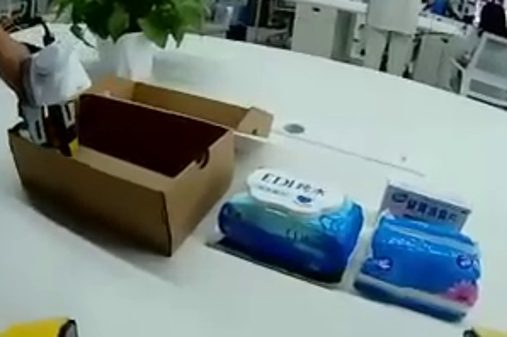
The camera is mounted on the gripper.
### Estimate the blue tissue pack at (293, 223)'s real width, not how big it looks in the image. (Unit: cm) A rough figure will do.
10

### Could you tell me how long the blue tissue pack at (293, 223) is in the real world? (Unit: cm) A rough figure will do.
14

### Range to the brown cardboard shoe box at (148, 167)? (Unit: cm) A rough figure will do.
52

